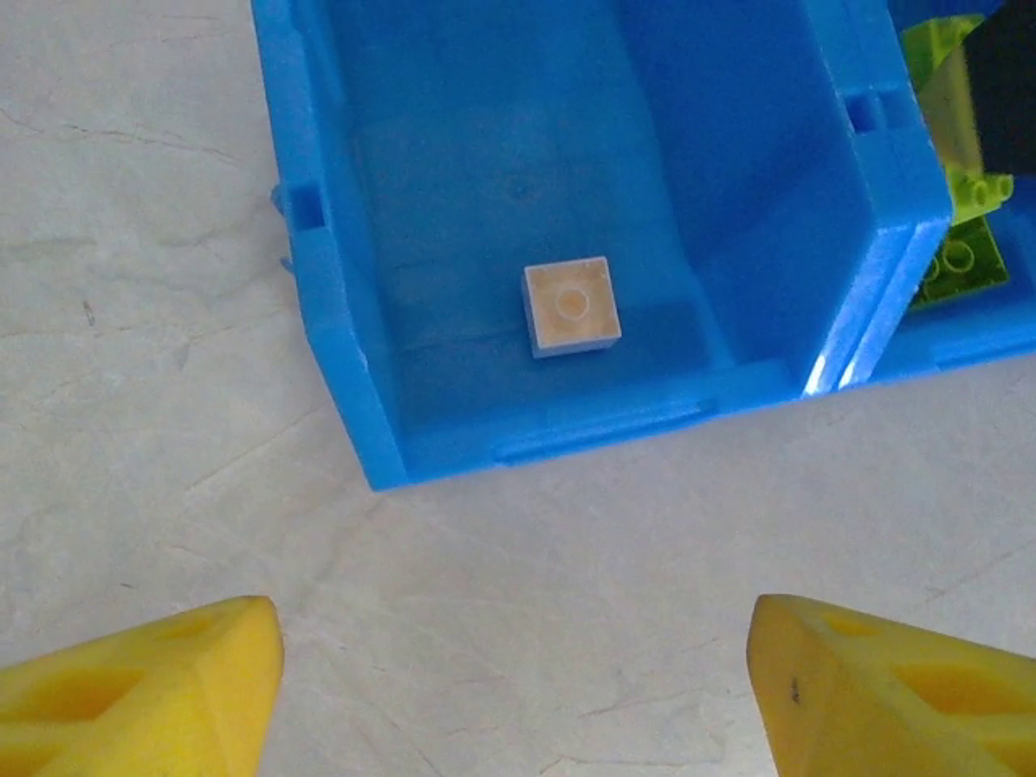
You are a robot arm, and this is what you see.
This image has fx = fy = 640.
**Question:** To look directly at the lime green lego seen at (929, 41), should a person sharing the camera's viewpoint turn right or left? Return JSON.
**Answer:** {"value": "right"}

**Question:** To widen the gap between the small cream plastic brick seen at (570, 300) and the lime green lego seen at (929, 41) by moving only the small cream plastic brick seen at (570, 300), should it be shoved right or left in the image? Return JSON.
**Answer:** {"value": "left"}

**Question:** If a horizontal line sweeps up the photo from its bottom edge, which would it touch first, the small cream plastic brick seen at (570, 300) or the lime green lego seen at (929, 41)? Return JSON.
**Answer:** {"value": "the small cream plastic brick"}

